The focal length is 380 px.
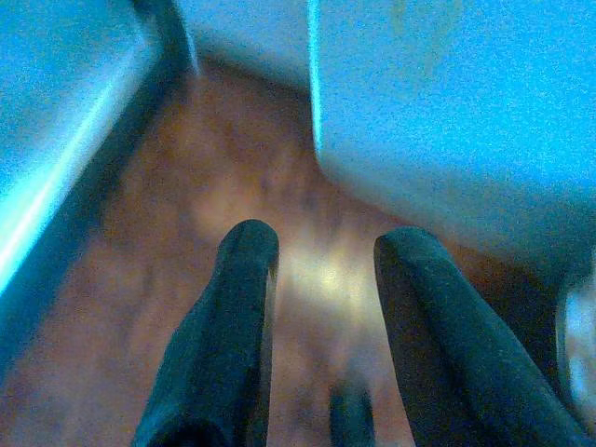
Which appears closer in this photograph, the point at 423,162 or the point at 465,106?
the point at 465,106

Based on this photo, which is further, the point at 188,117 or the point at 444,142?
the point at 188,117

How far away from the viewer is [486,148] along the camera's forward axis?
1.325ft

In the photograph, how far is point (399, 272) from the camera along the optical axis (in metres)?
0.082

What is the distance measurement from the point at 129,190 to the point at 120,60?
255 mm

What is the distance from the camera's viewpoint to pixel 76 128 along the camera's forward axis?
67.4 centimetres

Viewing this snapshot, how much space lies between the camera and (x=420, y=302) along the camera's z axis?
0.069 metres

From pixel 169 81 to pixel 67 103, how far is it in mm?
226

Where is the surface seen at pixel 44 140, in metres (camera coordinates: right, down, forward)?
(-0.448, -0.146, 0.653)

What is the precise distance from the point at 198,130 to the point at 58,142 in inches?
10.40

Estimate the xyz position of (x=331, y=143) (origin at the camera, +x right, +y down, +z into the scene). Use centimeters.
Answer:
(4.5, -11.7, 55.4)

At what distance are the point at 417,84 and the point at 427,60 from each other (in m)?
0.035

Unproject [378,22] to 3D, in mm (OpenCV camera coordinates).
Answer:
(64, -166, 309)

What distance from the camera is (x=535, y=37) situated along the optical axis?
0.862 ft

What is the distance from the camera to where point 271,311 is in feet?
0.242

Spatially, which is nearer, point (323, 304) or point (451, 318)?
point (451, 318)

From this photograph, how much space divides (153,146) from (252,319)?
2.729 ft

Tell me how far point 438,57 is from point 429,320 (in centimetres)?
31.2

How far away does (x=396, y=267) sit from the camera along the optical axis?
0.274 ft

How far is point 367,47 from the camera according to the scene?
341 millimetres

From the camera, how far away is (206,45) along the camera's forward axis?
82.5cm

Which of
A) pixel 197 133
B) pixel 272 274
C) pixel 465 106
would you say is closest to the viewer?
pixel 272 274

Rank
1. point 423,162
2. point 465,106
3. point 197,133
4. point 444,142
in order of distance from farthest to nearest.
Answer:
point 197,133, point 423,162, point 444,142, point 465,106
